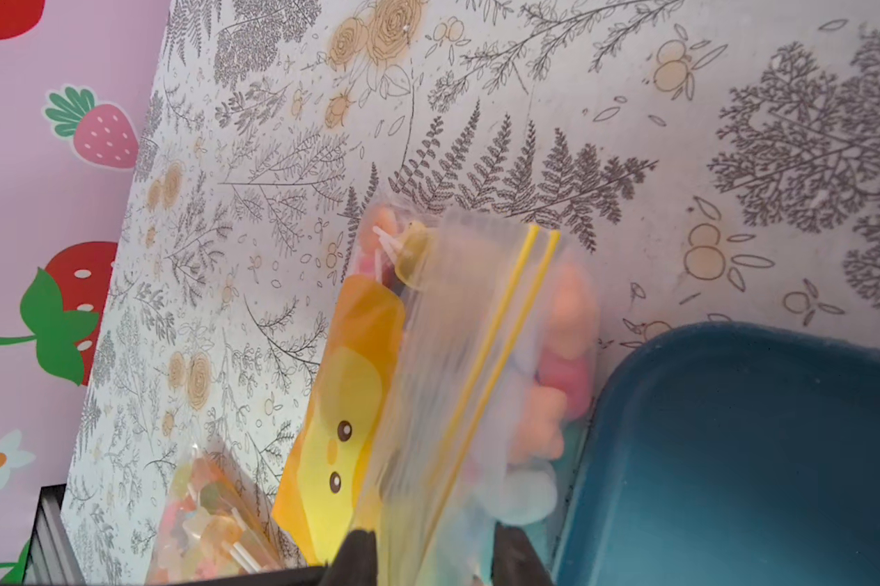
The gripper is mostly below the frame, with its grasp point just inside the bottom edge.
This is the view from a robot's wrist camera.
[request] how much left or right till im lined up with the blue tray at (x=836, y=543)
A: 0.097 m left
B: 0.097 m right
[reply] B
